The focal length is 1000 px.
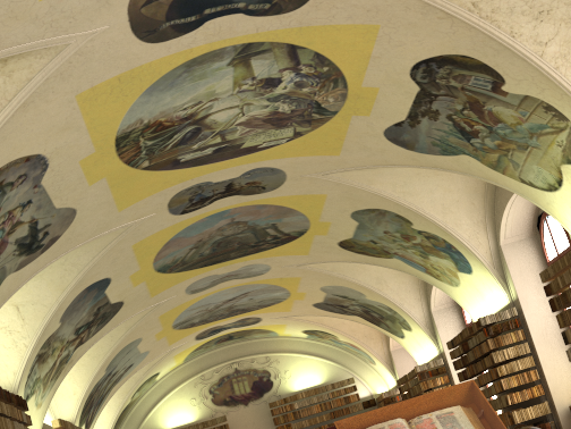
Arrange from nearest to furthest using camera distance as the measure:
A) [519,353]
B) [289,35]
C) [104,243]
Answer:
[289,35]
[104,243]
[519,353]

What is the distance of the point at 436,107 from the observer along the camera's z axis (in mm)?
16473

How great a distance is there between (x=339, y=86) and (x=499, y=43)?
9.69 feet

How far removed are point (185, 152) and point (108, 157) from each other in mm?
1790

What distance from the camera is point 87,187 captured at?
54.5ft

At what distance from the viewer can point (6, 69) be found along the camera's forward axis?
12.1 metres

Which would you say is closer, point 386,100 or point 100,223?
point 386,100

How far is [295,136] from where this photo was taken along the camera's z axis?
18041 mm

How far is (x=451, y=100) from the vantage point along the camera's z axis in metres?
16.1

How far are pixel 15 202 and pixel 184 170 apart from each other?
12.9 feet

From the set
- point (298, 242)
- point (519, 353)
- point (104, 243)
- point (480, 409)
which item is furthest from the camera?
point (298, 242)

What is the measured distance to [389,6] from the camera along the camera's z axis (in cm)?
1350

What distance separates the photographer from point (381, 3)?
530 inches

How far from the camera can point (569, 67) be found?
46.8 ft

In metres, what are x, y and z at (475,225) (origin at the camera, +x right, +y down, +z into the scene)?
(4.18, 0.23, 21.96)

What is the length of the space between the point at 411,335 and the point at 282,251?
7.07 metres

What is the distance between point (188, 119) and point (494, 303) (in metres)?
10.2

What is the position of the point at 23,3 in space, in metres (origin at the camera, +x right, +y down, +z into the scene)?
(-2.73, -2.18, 10.91)

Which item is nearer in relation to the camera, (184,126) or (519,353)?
(184,126)

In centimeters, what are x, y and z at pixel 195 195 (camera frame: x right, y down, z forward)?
(-175, -35, 1989)

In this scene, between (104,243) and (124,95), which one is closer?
(124,95)

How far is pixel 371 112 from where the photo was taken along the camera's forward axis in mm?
17057

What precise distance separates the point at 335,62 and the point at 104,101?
3466mm
